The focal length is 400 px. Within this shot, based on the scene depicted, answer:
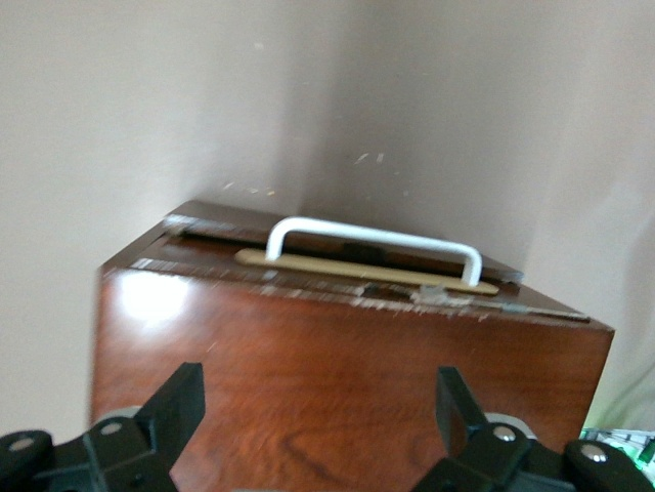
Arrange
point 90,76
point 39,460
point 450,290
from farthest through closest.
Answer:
point 90,76, point 450,290, point 39,460

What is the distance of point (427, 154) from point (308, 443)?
32.4 centimetres

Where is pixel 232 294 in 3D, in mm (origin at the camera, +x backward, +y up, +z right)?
(-227, -25, -56)

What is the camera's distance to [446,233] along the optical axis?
47.1cm

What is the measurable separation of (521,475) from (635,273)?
22.57 inches

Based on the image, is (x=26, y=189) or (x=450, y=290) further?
(x=26, y=189)

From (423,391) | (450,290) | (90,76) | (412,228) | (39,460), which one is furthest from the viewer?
(412,228)

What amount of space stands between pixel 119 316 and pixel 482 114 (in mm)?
414

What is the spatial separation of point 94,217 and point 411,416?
35.1 cm

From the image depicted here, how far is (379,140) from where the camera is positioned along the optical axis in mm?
432

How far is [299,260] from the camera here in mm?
283

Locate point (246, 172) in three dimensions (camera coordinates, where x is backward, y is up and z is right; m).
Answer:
(-0.412, 0.081, -0.088)

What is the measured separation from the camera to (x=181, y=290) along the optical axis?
0.727 feet

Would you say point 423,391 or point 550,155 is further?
point 550,155

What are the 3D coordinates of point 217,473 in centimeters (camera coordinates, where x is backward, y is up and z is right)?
(-25.0, -14.1, -7.2)

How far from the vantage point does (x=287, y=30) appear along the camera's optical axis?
389 millimetres

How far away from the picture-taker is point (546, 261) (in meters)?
0.505

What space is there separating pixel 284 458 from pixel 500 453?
19.5cm

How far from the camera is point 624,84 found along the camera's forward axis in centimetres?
46.8

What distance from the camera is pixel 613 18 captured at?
0.447 m

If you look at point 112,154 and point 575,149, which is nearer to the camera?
point 112,154

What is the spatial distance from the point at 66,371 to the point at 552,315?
476 millimetres

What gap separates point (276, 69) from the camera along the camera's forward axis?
0.396 meters
